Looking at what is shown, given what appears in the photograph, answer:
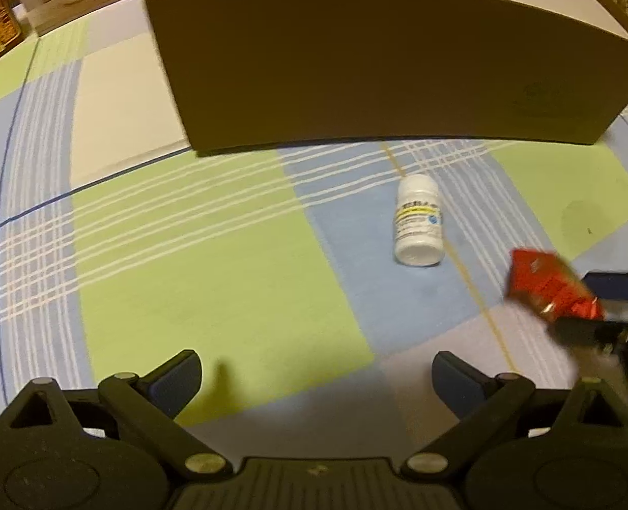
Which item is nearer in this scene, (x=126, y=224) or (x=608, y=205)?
(x=126, y=224)

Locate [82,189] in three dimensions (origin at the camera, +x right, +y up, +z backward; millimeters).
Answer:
(-162, 47, -228)

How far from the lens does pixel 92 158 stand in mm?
239

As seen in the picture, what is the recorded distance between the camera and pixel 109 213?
221mm

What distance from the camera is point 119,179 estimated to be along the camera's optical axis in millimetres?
232

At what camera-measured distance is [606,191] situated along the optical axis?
0.808ft

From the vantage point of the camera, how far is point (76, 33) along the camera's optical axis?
30.9cm

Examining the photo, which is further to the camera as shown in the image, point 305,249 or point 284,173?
point 284,173

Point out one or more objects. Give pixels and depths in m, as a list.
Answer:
- box (396, 66): 0.189 m
- bottle (419, 221): 0.195 m

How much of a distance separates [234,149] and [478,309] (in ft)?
0.603

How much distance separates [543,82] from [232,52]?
0.642ft

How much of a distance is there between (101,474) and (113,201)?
213 millimetres

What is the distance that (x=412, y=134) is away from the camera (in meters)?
0.248

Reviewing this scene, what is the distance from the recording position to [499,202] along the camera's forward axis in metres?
0.234

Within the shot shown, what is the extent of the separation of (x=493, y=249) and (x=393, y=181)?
7.7 cm

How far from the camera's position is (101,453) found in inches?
2.16

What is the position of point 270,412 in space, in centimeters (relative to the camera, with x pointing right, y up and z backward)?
(-2.2, -7.8, -17.6)

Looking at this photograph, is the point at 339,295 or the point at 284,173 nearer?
the point at 339,295
